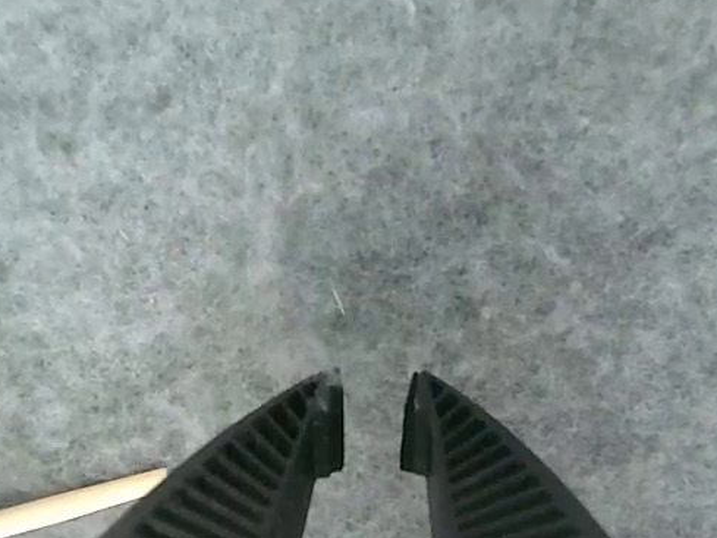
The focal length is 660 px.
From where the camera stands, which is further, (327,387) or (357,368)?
(357,368)

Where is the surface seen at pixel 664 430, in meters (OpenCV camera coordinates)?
(0.064, 0.034, 0.134)

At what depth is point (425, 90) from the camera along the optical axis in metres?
0.136

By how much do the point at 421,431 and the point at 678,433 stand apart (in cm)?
5.9

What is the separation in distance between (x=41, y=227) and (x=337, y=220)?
0.063 metres

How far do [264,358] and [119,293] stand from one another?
34 millimetres

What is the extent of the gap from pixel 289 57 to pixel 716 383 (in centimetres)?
11.1

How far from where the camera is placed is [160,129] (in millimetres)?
142

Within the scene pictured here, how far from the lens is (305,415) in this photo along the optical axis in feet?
0.362

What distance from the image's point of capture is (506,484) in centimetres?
9.9

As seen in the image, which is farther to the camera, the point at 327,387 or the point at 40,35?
the point at 40,35

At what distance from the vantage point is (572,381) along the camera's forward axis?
13.5 cm

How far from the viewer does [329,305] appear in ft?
0.455

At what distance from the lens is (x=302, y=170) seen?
139mm

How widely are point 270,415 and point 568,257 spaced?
0.069 meters

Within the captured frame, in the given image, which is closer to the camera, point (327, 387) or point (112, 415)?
point (327, 387)

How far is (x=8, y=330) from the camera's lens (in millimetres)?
146

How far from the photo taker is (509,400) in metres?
0.136

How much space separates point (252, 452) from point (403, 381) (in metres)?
0.044

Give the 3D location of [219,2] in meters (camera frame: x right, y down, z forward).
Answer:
(-0.029, -0.055, 0.140)

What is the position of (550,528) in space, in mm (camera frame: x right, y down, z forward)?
(27, 36, 91)
